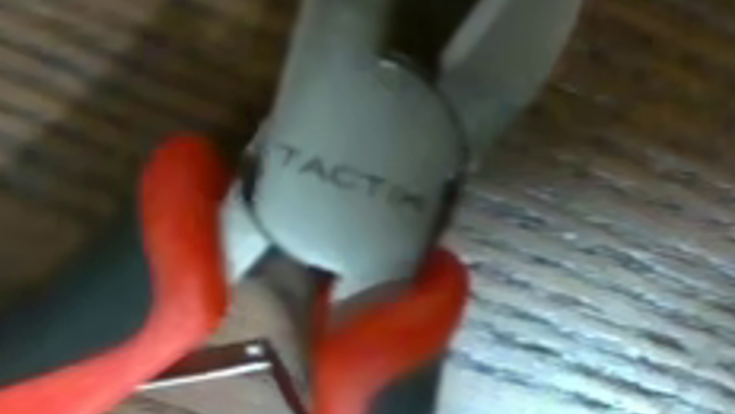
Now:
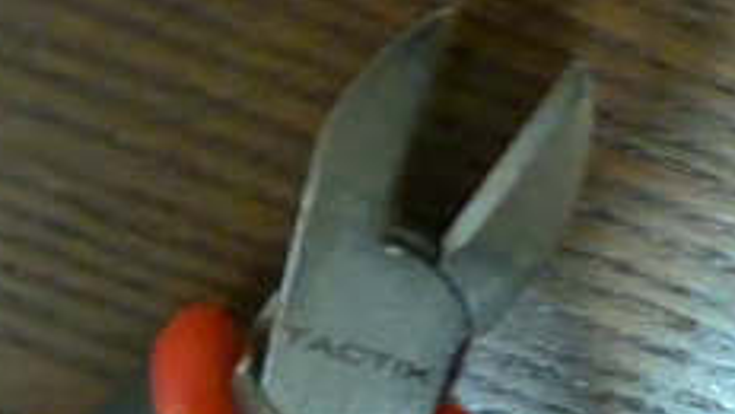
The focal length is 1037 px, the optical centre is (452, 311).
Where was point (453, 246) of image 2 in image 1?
[450, 62]
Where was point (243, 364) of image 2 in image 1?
[232, 194]
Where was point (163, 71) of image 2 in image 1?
out of view
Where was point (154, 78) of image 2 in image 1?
out of view
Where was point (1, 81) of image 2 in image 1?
out of view
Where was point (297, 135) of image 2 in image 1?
out of view
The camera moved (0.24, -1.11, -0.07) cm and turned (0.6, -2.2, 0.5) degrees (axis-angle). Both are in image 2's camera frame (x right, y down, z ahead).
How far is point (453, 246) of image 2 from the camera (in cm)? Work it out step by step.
Same point in image 1: (450, 62)
Lens distortion: small
Without the rotation = (450, 62) rotated by (-0.6, 2.2, -0.5) degrees = (488, 73)
Disparity in y = 73 - 246 = -173 px
Pixels from centre = 73 - 311 = -238 px
Depth = (focal length · move down - pixels from centre · move ahead) / disparity = (1037 · (-1.11) - (-238) · (-0.07)) / (-173) = (-1151.07 - 16.66) / (-173) = -1167.73 / (-173) = 6.7 cm
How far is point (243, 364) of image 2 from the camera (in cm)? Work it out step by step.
Same point in image 1: (232, 194)
Lens distortion: small
Without the rotation = (232, 194) rotated by (-0.6, 2.2, -0.5) degrees = (273, 208)
Disparity in y = 208 - 364 = -156 px
Pixels from centre = 208 - 311 = -103 px
Depth = (focal length · move down - pixels from centre · move ahead) / disparity = (1037 · (-1.11) - (-103) · (-0.07)) / (-156) = (-1151.07 - 7.21) / (-156) = -1158.28 / (-156) = 7.4 cm
